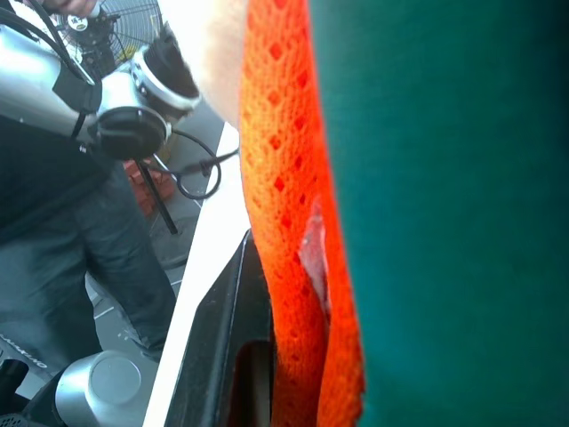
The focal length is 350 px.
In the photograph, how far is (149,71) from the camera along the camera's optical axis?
290 mm

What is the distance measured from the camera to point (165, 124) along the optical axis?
311 millimetres

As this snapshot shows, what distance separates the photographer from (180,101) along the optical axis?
0.303 metres

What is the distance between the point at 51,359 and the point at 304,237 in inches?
32.38

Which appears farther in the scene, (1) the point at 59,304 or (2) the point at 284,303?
(1) the point at 59,304

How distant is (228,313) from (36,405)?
41.5 cm

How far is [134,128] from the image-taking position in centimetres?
29.6

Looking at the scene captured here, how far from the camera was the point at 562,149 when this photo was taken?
43mm

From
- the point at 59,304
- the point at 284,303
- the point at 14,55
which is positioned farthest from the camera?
the point at 59,304

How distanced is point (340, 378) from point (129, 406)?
370mm

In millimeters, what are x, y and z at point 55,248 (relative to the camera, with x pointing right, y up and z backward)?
(-412, -66, -640)

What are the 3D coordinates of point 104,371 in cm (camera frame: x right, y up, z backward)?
(-18.3, -16.5, -36.3)

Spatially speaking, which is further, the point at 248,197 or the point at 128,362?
the point at 128,362

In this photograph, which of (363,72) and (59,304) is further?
(59,304)

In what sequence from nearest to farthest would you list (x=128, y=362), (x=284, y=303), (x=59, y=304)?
(x=284, y=303) < (x=128, y=362) < (x=59, y=304)

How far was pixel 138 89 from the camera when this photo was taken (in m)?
0.296

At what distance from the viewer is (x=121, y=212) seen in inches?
29.32

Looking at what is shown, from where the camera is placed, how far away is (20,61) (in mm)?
261

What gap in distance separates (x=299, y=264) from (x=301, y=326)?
0.44 inches

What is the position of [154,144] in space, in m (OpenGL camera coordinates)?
(-0.112, 0.061, -0.312)

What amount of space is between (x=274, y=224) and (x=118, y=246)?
2.578 ft

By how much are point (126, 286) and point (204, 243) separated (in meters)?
0.543

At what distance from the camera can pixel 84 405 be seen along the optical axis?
338 millimetres
